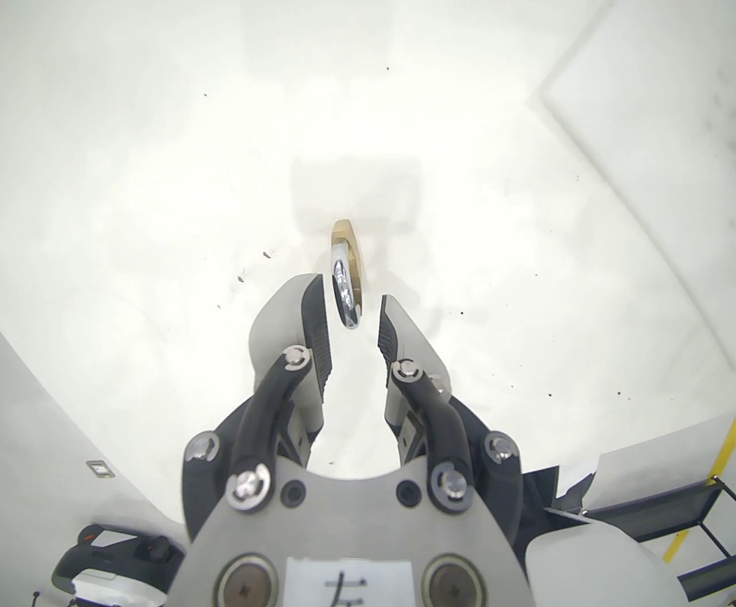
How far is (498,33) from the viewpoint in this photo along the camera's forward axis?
0.116 metres

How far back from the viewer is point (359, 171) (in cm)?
14.3

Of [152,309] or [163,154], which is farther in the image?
[152,309]

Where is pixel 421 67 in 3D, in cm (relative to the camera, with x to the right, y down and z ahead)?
(3.0, -11.0, 12.3)

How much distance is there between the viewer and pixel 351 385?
205mm

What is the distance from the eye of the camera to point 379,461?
0.244m

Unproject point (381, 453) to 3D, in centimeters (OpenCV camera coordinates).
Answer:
(2.0, 13.1, 23.8)

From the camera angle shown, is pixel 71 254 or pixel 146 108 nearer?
pixel 146 108

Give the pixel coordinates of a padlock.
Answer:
(347, 271)

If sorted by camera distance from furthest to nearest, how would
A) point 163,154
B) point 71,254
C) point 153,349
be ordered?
point 153,349
point 71,254
point 163,154

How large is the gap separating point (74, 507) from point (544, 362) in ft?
7.336

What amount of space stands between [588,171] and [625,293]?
88mm

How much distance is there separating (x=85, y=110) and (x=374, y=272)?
17.6cm

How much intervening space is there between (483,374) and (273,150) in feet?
0.647

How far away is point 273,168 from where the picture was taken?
0.143m

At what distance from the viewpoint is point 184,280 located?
0.557 ft

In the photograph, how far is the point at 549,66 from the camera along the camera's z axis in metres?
0.121

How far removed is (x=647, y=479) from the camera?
1290 mm
